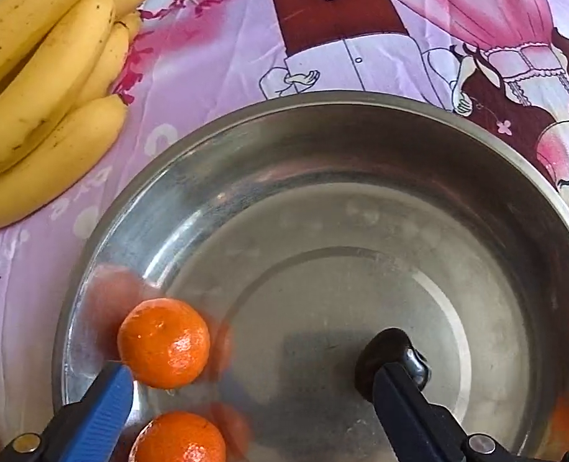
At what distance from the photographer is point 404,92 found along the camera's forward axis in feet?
0.641

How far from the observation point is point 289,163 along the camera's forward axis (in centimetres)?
17.5

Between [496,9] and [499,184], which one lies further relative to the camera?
[496,9]

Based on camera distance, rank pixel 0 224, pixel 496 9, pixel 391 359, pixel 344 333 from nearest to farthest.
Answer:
pixel 391 359
pixel 344 333
pixel 0 224
pixel 496 9

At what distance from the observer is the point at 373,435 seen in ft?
0.466

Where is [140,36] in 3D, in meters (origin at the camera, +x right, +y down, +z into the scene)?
(-0.105, -0.151, 0.248)

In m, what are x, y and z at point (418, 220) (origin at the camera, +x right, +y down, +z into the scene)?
(0.063, -0.006, 0.170)

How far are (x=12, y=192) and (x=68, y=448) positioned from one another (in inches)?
7.20

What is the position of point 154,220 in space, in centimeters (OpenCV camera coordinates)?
(-5.7, -0.5, 16.1)

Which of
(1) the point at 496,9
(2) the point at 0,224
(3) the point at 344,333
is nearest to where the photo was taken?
(3) the point at 344,333

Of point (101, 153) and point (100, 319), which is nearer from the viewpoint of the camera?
point (100, 319)

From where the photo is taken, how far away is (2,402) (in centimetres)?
15.8

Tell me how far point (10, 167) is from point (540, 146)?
302mm

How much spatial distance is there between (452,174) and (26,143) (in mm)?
217

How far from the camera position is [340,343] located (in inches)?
6.19

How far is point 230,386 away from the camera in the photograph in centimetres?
15.5

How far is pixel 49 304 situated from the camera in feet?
0.573

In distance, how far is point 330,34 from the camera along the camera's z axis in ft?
0.716

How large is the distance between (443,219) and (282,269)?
0.079m

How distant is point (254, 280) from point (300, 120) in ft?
0.243

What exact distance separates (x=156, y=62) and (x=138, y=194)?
0.414ft

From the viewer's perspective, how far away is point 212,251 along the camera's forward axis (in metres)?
0.175

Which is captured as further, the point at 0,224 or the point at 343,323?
the point at 0,224
